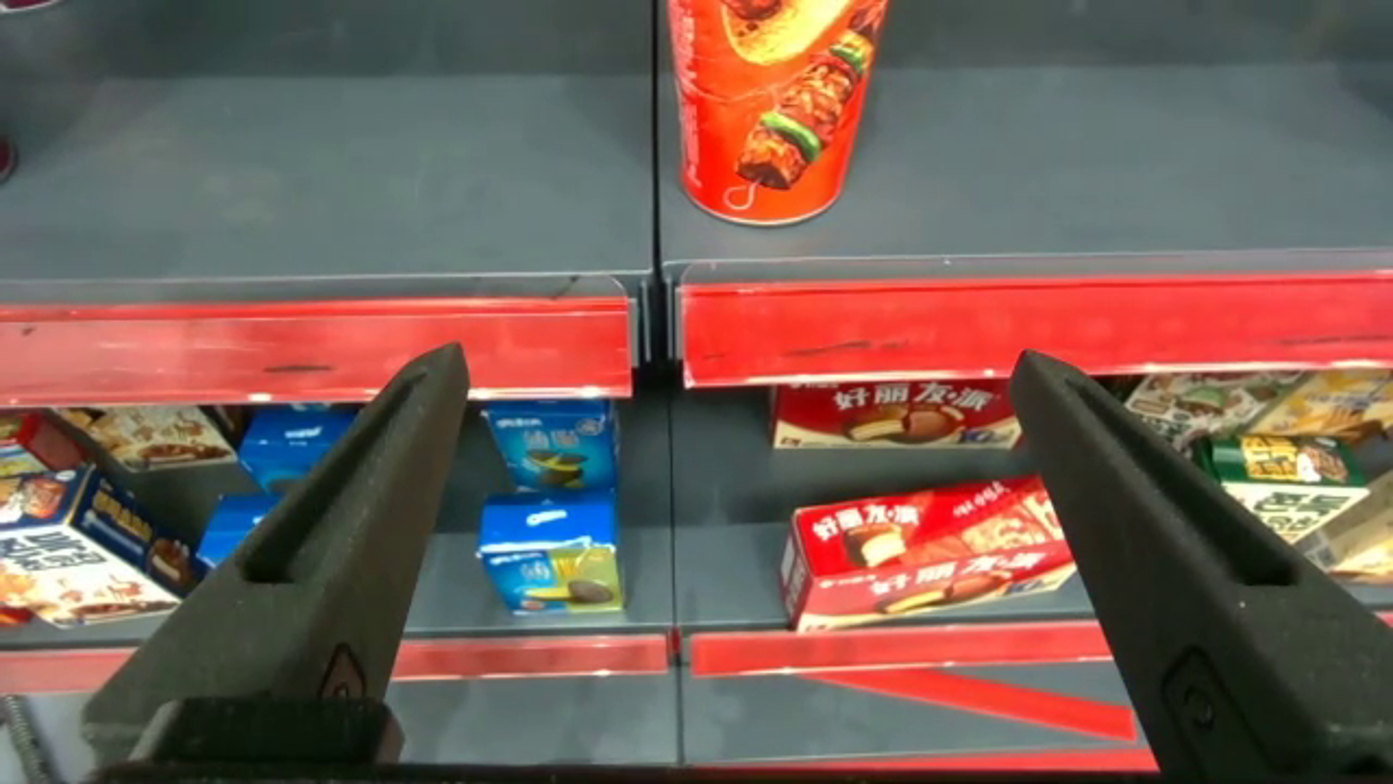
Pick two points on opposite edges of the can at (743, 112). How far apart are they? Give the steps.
True size ≈ 6.8 cm
Edges: (680, 112), (860, 112)
Size in pixels = 860 - 680 = 180 px
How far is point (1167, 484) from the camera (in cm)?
9.2
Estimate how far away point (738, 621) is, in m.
0.598
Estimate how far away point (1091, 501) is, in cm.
10.1
